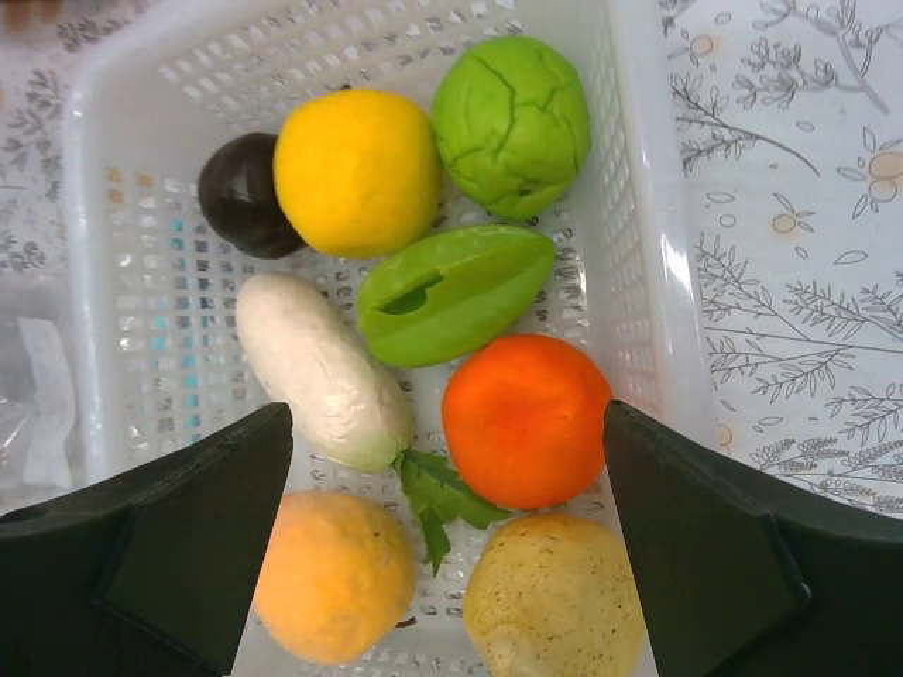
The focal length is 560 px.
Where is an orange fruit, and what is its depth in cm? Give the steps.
Pixel: (525, 402)
Edge pixels: (515, 506), (533, 335)
Size in the image = √((533 − 515)² + (506 − 335)²) = 172 px
Real size ≈ 7.1 cm
Depth = focal length × real size / size in the image = 560 × 7.1 / 172 = 23.1 cm
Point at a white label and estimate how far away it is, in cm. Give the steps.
Pixel: (54, 394)
Edge pixels: (45, 321), (51, 484)
Size in the image = √((51 − 45)² + (484 − 321)²) = 163 px
Real size ≈ 12.9 cm
Depth = focal length × real size / size in the image = 560 × 12.9 / 163 = 44.3 cm
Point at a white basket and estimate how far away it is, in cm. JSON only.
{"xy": [205, 71], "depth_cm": 25.5}
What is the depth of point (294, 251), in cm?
30.1
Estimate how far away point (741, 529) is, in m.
0.078
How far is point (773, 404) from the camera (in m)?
0.241
